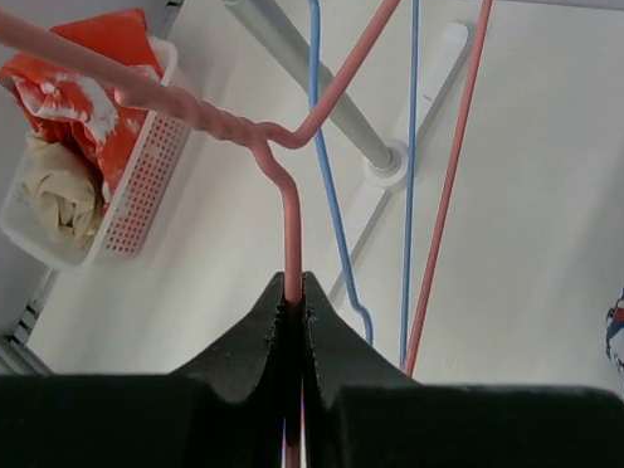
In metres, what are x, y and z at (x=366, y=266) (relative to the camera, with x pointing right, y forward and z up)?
(0.063, 0.570, -0.036)

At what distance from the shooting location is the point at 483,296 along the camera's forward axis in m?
0.504

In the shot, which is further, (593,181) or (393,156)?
(393,156)

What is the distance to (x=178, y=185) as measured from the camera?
741 millimetres

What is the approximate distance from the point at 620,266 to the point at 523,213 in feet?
0.320

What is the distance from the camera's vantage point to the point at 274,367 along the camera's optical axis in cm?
8.1

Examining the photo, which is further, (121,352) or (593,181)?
(121,352)

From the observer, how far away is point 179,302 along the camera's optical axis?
0.689m

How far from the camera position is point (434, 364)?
1.680 feet

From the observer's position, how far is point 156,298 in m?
0.711

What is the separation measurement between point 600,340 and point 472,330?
0.369 feet

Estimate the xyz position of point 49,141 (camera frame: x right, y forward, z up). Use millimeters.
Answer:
(-357, 657, 126)

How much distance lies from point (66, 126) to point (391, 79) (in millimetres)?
437

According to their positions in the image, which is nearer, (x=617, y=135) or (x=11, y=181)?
(x=617, y=135)

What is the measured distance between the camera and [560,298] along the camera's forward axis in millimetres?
471

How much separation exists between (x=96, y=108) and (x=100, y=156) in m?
0.058

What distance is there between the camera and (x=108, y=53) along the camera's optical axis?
2.123 feet

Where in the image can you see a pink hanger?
[224,126]
